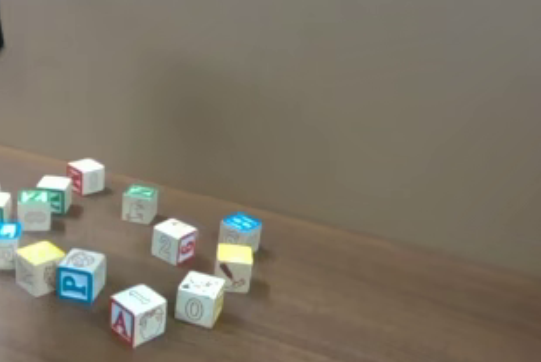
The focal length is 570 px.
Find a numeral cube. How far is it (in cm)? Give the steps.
Pixel: (136, 303)
Edge pixels: (112, 326), (166, 302)
Size in pixels = sqrt((166 - 112)^2 + (326 - 302)^2) = 59 px
Actual size: about 4.3 cm
Depth = focal length * actual size / size in pixels = 570 * 4.3 / 59 = 41.5 cm
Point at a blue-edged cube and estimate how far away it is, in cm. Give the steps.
Pixel: (81, 270)
Edge pixels: (77, 301), (85, 250)
Size in pixels = sqrt((85 - 77)^2 + (301 - 250)^2) = 52 px
Actual size: about 4.1 cm
Depth = focal length * actual size / size in pixels = 570 * 4.1 / 52 = 44.9 cm
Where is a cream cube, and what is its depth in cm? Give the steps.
Pixel: (232, 254)
Edge pixels: (232, 291), (236, 246)
Size in pixels = sqrt((236 - 232)^2 + (291 - 246)^2) = 45 px
Actual size: about 3.9 cm
Depth = focal length * actual size / size in pixels = 570 * 3.9 / 45 = 49.4 cm
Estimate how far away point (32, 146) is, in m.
0.737
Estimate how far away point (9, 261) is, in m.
0.472
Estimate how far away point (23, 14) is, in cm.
67.3
